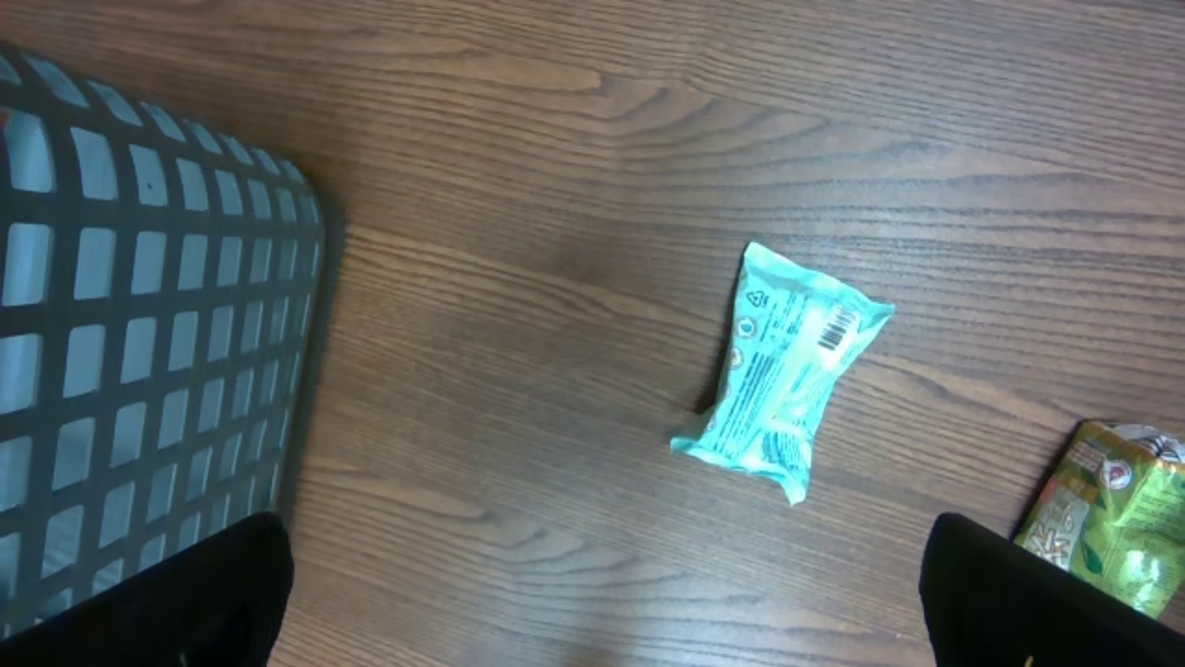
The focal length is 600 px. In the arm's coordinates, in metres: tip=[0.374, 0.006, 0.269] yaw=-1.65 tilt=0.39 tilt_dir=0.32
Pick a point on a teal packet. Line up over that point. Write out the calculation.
Teal packet: pixel (808, 323)
Where the gripper would land: (664, 347)
Error right in the image ≈ 0.079 m
Error up in the image ≈ 0.019 m
Image right, in the arm's axes = (cos(yaw), sin(yaw)) = (cos(-1.65), sin(-1.65)) = (-0.079, -0.997)
Image up, in the arm's axes = (-sin(yaw), cos(yaw)) = (0.997, -0.079)
Move = error right × image right + error up × image up = 0.079 × (-0.079, -0.997) + 0.019 × (0.997, -0.079) = (0.013, -0.080) m
New position = tip + move = (0.374, 0.006) + (0.013, -0.080) = (0.387, -0.074) m
Length of the move = √(0.013² + (-0.080)²) = 0.081 m
Lined up before the move (within 0.02 m)? 0.081 ≥ 0.02, so no
